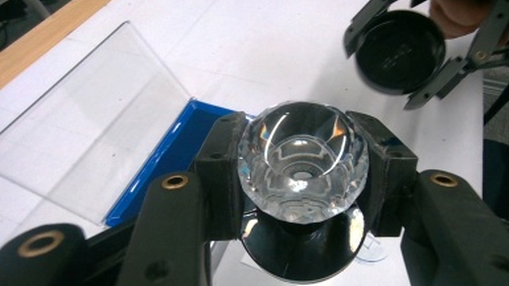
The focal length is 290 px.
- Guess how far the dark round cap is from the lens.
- 180 mm.
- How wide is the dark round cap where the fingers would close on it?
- 48 mm.
